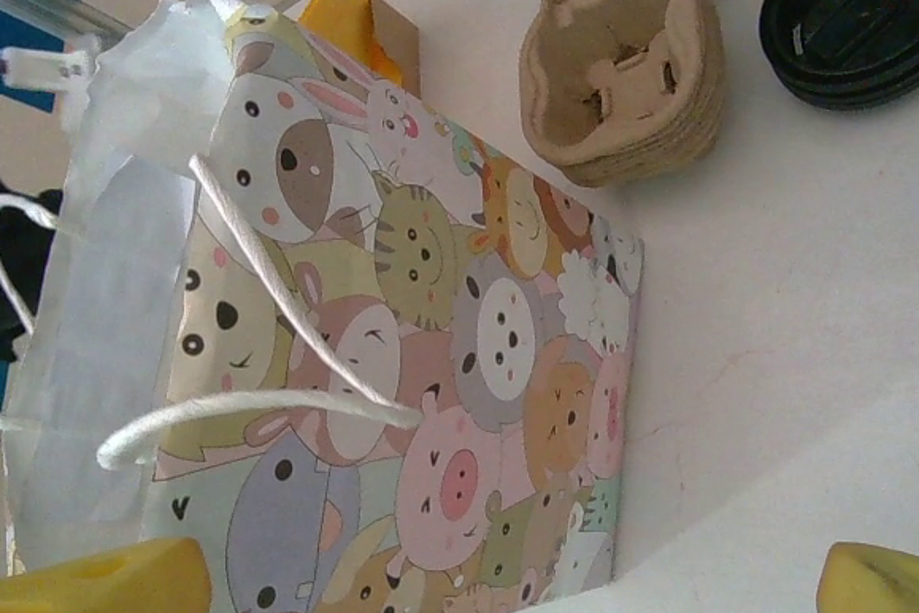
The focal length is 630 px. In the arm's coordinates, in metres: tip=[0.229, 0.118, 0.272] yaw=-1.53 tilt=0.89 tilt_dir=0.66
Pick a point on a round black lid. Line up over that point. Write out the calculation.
Round black lid: at (870, 24)
Where the gripper would land: (828, 515)
Error right in the image ≈ 0.046 m
Error up in the image ≈ 0.231 m
Image right, in the arm's axes = (cos(yaw), sin(yaw)) = (cos(-1.53), sin(-1.53)) = (0.041, -0.999)
Image up, in the arm's axes = (-sin(yaw), cos(yaw)) = (0.999, 0.041)
Move = error right · image right + error up · image up = 0.046 · (0.041, -0.999) + 0.231 · (0.999, 0.041) = (0.233, -0.036) m
New position = tip + move = (0.229, 0.118) + (0.233, -0.036) = (0.462, 0.082) m
Distance to move = √(0.233² + (-0.036)²) = 0.236 m
Lined up before the move (within 0.02 m)? 0.236 ≥ 0.02, so no
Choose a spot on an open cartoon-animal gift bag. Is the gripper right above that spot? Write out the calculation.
Open cartoon-animal gift bag: at (429, 380)
Where the gripper would land: (828, 515)
Error right in the image ≈ -0.079 m
Error up in the image ≈ 0.046 m
Image right, in the arm's axes = (cos(yaw), sin(yaw)) = (cos(-1.53), sin(-1.53)) = (0.041, -0.999)
Image up, in the arm's axes = (-sin(yaw), cos(yaw)) = (0.999, 0.041)
Move = error right · image right + error up · image up = -0.079 · (0.041, -0.999) + 0.046 · (0.999, 0.041) = (0.043, 0.081) m
New position = tip + move = (0.229, 0.118) + (0.043, 0.081) = (0.272, 0.199) m
Distance to move = √(0.043² + 0.081²) = 0.092 m
Lined up (within 0.02 m)? 0.092 ≥ 0.02, so no
